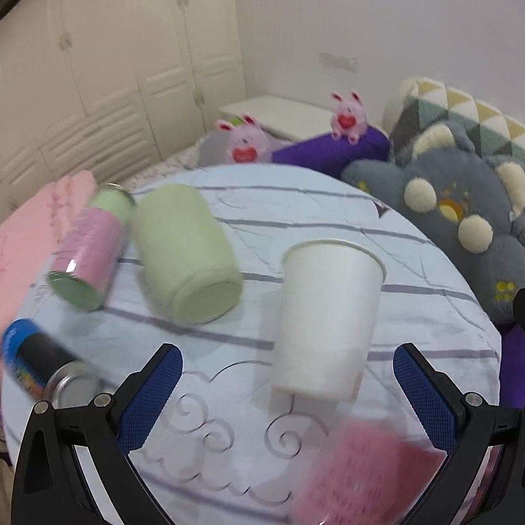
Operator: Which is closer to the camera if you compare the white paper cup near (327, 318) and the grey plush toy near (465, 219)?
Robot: white paper cup
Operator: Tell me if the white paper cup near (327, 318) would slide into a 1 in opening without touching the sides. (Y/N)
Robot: N
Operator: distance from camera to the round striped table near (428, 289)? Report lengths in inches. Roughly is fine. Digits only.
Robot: 8
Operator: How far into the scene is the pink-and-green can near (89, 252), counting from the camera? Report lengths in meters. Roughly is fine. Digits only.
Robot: 0.19
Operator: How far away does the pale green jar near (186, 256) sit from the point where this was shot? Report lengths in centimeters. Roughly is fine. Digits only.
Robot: 16
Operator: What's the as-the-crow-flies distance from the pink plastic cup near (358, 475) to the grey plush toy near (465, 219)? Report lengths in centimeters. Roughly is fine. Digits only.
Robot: 63
